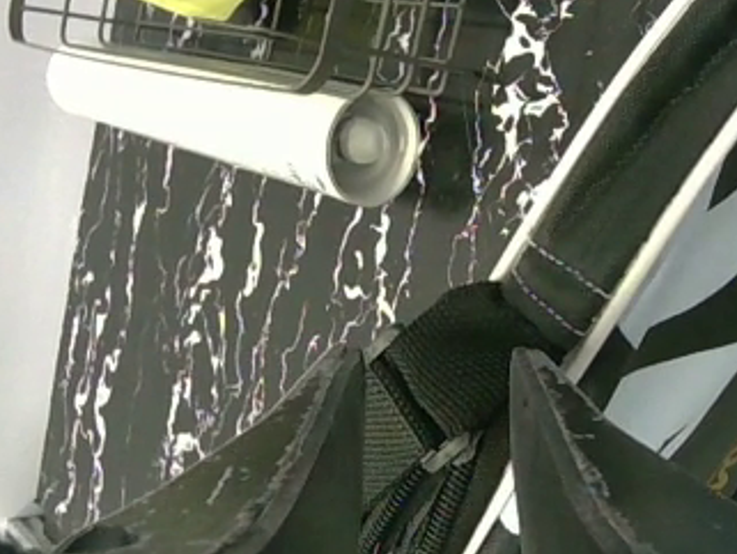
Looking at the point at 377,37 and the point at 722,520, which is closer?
the point at 722,520

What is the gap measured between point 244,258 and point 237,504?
56.6cm

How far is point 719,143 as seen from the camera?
0.491 ft

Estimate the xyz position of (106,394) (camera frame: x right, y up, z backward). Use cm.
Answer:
(-22.2, -9.9, -79.1)

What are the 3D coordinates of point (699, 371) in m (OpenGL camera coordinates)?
(0.078, -0.022, -0.207)

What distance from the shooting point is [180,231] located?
2.338ft

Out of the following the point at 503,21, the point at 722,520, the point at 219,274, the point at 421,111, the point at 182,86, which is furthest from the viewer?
the point at 219,274

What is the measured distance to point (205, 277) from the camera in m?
0.682

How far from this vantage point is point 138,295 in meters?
0.758

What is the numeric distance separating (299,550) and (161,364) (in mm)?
666

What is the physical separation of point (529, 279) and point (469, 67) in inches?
13.79

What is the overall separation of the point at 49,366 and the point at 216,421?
0.306m

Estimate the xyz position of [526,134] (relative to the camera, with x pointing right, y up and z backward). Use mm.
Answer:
(82, 73, -456)

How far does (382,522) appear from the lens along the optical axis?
156 mm

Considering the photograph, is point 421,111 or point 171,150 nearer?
point 421,111

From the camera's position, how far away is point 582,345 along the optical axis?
0.510ft

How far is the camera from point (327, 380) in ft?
0.405

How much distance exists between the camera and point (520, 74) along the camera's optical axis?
462mm

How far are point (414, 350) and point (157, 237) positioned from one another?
0.615 m

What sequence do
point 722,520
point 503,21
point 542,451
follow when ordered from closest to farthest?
point 722,520, point 542,451, point 503,21

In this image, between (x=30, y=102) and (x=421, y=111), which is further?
(x=30, y=102)

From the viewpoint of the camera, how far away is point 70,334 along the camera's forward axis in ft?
2.802

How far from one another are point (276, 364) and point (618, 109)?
1.548 feet
